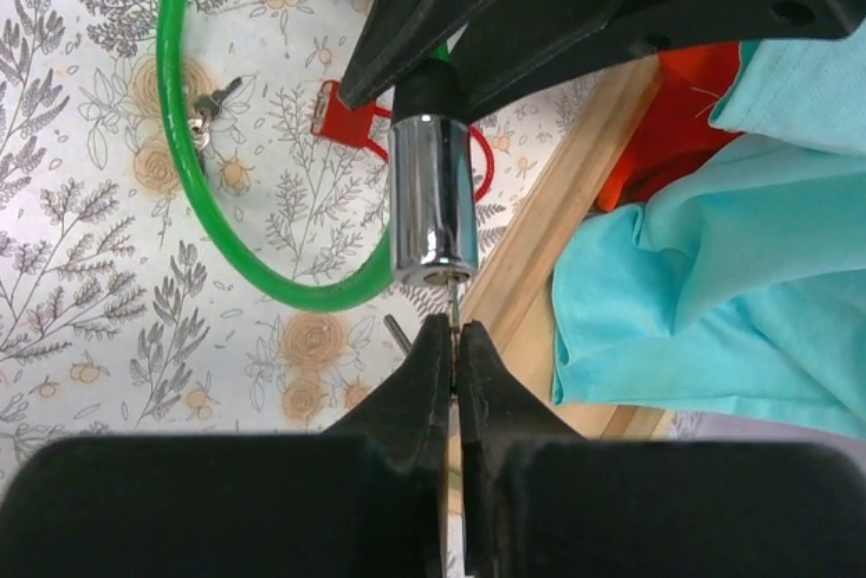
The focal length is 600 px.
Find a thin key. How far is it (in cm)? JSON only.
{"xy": [207, 106], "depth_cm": 33.0}
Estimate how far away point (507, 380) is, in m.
0.102
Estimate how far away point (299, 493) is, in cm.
3.2
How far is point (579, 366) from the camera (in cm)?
51.5
